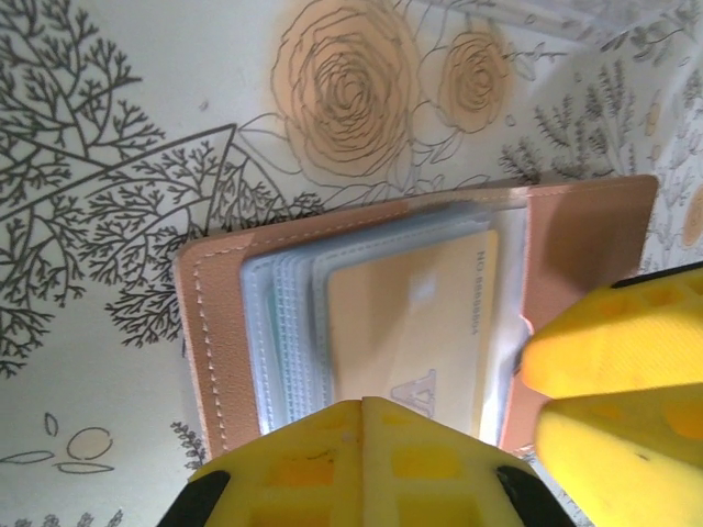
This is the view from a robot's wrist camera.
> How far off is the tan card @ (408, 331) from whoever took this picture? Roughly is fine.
0.11 m.
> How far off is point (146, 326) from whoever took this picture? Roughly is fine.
0.08 m.
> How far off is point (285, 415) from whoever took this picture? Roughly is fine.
0.10 m.
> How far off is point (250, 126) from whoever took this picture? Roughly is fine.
0.08 m.
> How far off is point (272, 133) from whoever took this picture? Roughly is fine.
0.09 m.
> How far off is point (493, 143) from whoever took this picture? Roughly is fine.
0.13 m.
